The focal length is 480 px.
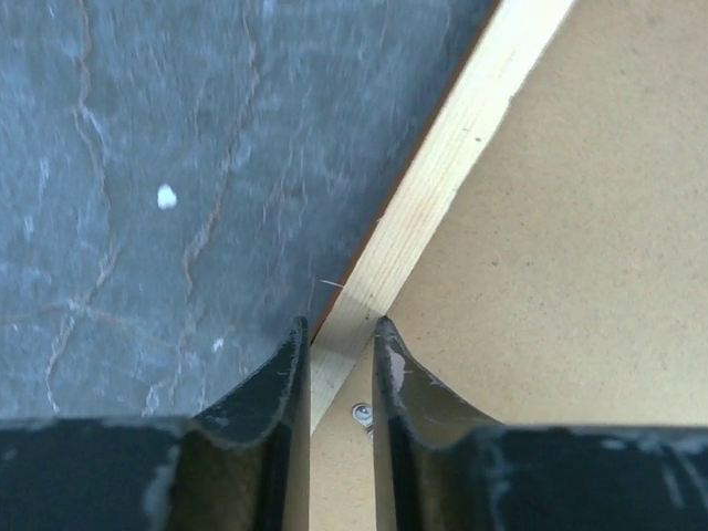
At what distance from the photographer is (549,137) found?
0.448ft

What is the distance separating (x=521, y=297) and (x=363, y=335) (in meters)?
0.05

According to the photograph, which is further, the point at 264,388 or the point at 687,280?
the point at 687,280

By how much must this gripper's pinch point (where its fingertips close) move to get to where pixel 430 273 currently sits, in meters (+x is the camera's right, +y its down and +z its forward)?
(0.028, -0.016, 0.004)

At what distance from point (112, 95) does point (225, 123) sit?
0.114ft

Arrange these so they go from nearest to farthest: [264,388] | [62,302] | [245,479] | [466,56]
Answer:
[245,479], [264,388], [466,56], [62,302]

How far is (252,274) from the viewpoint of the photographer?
6.30 inches

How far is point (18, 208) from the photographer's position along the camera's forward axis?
15.7cm

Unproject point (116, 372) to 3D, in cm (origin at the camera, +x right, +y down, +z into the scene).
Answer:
(-9.0, 4.0, 17.9)

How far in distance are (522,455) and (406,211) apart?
0.332 ft

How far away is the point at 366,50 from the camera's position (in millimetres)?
132

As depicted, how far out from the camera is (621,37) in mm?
126

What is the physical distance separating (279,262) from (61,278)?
3.10 inches

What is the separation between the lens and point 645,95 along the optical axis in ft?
0.43

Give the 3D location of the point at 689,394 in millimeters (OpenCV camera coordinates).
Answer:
(112, 43, 159)

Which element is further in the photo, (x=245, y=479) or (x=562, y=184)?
(x=562, y=184)

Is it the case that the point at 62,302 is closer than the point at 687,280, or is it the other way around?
the point at 687,280

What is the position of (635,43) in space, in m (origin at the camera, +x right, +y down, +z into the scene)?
(0.075, -0.059, 0.127)

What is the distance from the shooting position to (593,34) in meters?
0.13

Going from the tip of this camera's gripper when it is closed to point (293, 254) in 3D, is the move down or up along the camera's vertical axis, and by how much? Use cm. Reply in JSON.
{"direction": "up", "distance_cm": 2.2}

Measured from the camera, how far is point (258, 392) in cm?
8.7

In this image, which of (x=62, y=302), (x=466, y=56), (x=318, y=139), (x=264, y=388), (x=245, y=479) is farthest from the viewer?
(x=62, y=302)

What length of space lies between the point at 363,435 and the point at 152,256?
96 mm

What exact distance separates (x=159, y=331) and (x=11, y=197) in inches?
2.57

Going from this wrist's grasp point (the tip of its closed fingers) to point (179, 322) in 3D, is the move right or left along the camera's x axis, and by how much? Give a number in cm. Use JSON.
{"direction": "left", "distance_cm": 5.9}

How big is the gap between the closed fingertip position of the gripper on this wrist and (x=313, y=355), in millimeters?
13

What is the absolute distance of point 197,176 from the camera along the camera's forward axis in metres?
0.15
